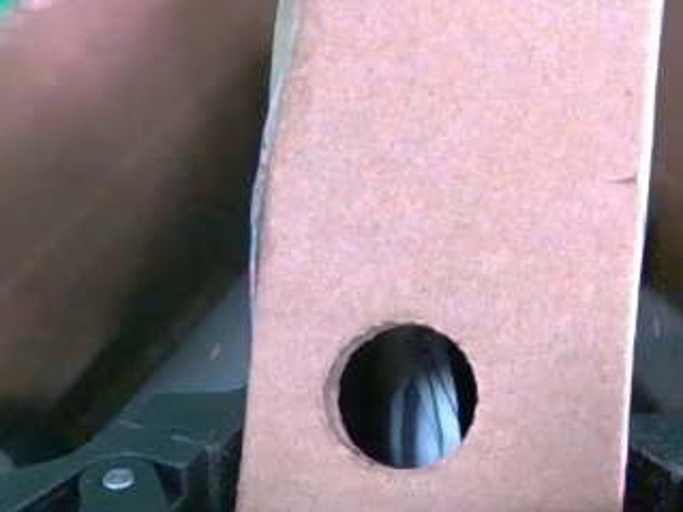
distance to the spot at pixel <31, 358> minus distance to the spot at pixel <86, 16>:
5.3 inches
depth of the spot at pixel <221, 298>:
20.0 inches
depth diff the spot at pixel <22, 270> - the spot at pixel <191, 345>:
-3.6 inches
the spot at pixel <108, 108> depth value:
14.6 inches
